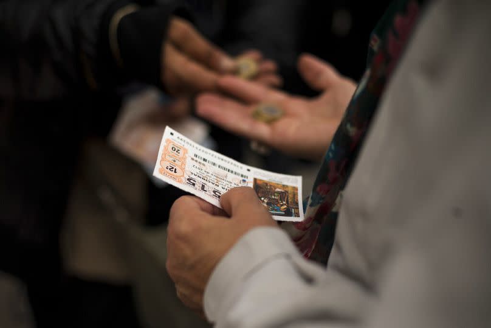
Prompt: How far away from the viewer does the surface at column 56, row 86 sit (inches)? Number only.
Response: 14.5

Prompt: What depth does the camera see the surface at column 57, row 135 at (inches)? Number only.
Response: 15.5

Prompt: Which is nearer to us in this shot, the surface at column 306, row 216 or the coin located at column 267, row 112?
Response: surface at column 306, row 216

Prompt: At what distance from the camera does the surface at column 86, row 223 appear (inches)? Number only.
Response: 17.5

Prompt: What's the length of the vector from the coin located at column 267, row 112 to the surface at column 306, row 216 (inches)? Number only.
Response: 6.1

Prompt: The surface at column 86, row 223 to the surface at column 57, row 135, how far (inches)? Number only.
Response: 3.9

